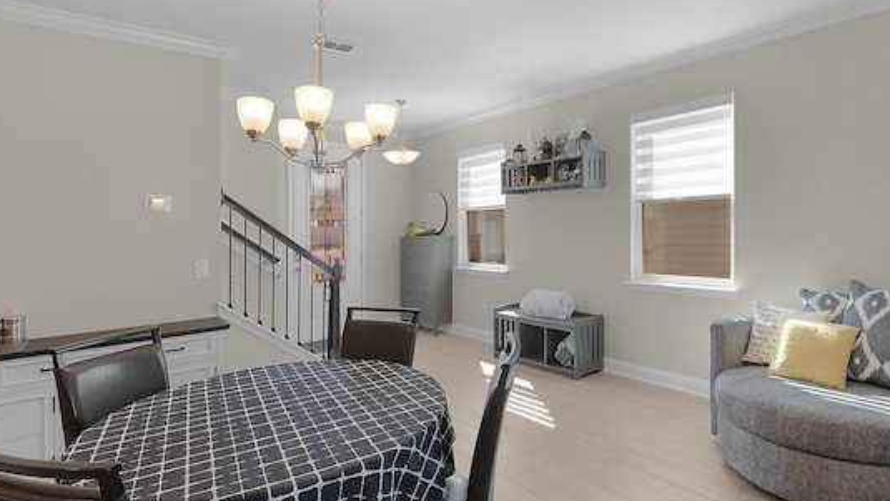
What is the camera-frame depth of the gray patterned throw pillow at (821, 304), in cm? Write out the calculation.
Edge pixels: (799, 296), (848, 302)
Physical size parallel to the image plane ≈ 30.1 cm
Size in pixels = √((848 - 799)² + (302 - 296)²) = 49 px
Focal length ≈ 530 px
Depth = focal length · physical size / size in pixels = 530 · 30.1 / 49 = 325.6 cm
